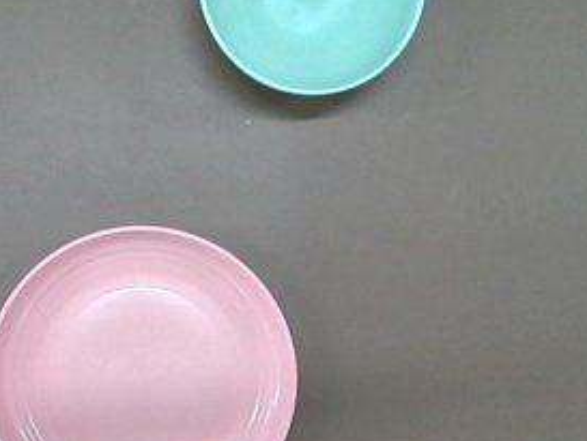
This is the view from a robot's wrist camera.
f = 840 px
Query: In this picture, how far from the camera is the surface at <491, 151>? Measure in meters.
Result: Approximately 0.582 m.
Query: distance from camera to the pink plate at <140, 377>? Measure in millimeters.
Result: Approximately 533 mm.
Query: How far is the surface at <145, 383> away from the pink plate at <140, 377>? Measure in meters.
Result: Approximately 0.005 m.
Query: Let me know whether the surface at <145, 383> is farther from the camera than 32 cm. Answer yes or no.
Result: Yes.
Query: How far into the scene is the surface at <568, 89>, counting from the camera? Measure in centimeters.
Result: Approximately 59.2 cm.
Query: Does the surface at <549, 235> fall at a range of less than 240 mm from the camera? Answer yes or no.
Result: No.
